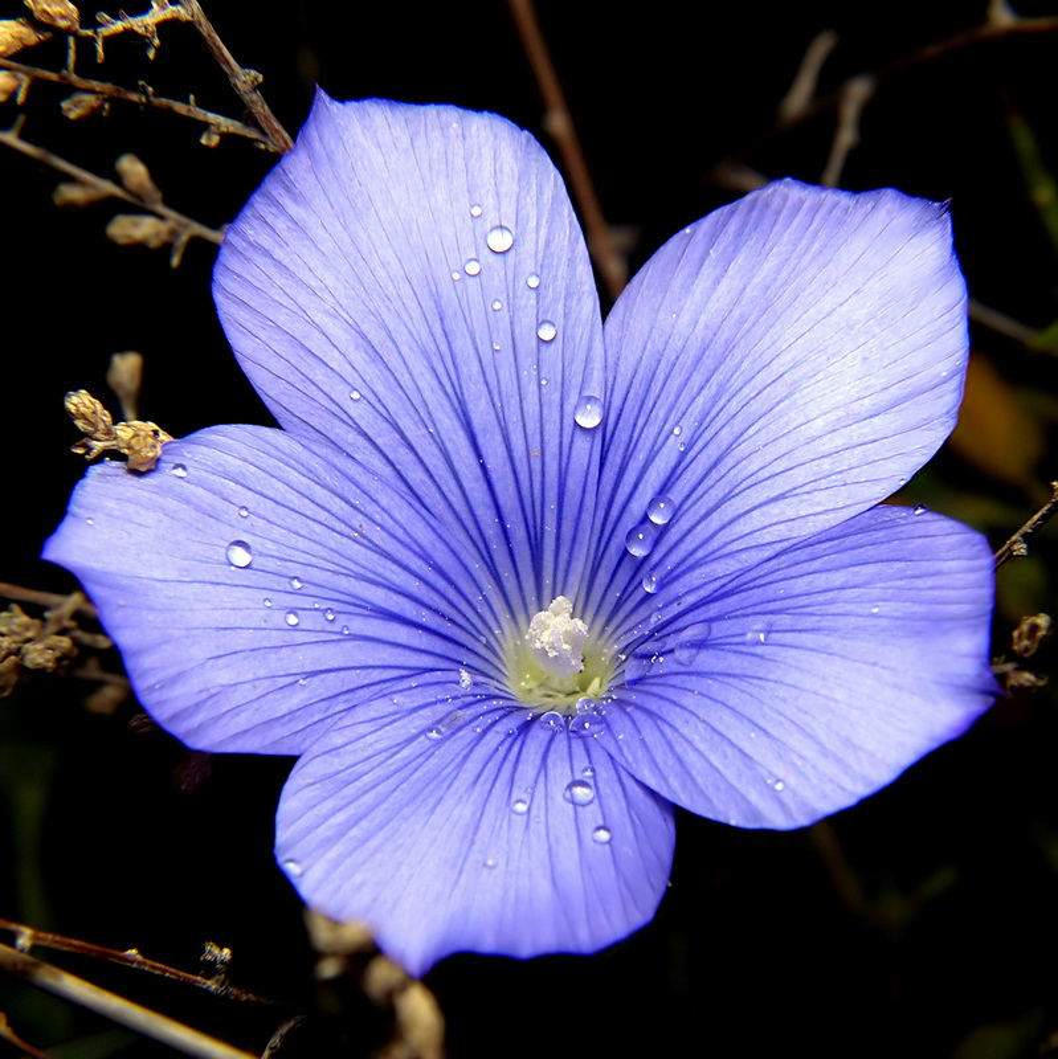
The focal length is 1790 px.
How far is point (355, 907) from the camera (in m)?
0.054
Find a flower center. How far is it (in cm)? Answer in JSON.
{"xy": [558, 661], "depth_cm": 6.6}
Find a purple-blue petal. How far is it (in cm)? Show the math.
Pixel: (429, 323)
Edges: (314, 109), (572, 581)
Size in pixels = √((572 − 314)² + (581 − 109)²) = 538 px
Physical size ≈ 1.9 cm
Depth = focal length × physical size ÷ size in pixels = 1790 × 1.9 ÷ 538 = 6.3 cm
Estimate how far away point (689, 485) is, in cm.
6.4
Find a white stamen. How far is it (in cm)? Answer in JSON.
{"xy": [558, 638], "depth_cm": 6.6}
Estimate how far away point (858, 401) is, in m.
0.061
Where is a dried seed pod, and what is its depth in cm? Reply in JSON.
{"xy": [141, 230], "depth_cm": 6.8}
